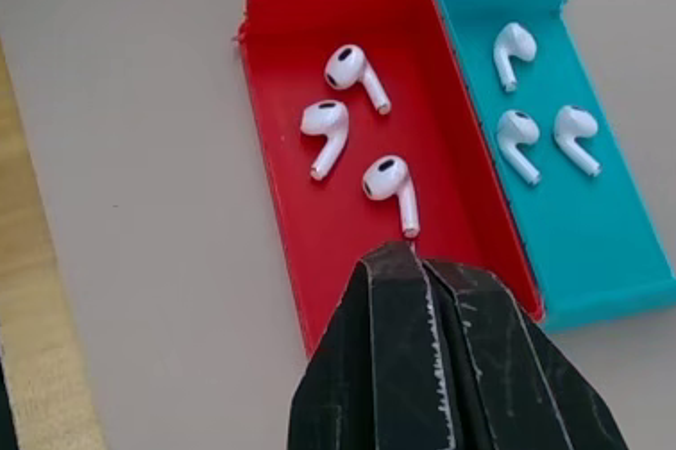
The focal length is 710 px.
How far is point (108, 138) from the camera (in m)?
0.265
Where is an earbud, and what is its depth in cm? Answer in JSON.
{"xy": [387, 179], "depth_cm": 26.0}
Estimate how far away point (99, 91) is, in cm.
27.2
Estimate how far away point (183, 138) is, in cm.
27.0
